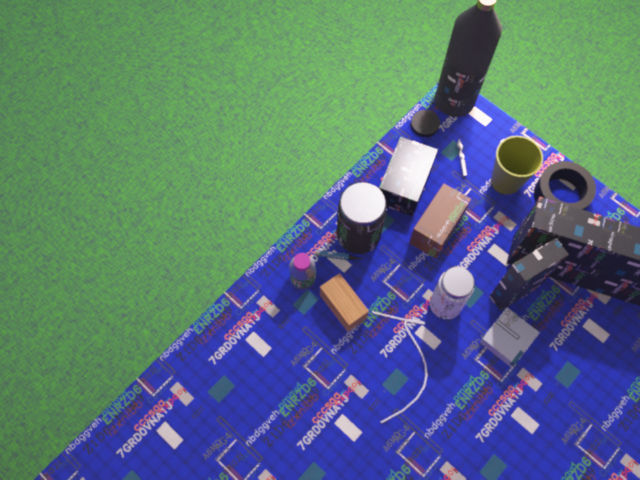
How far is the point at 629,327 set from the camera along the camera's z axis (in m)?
1.316

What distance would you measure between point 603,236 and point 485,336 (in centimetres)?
27.0

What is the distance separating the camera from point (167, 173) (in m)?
2.215

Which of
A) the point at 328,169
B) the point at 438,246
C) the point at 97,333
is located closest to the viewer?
the point at 438,246

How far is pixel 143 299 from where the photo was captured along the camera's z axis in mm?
2058

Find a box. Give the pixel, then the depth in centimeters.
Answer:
[528, 274], 116.9 centimeters

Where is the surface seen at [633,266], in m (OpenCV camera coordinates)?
(0.534, 0.045, 1.201)

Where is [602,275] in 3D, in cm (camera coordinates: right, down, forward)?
(50.9, 6.4, 127.0)

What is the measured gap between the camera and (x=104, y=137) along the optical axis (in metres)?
2.263

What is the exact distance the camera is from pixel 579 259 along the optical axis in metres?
1.245

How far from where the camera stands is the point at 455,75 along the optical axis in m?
1.365

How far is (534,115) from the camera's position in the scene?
2.300 m

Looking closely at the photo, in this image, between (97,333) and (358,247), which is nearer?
(358,247)

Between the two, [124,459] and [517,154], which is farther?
[517,154]

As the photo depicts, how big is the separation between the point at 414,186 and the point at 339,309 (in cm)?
28.0

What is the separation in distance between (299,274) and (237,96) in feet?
3.947

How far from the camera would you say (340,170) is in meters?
2.221

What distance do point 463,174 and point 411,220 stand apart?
147 mm
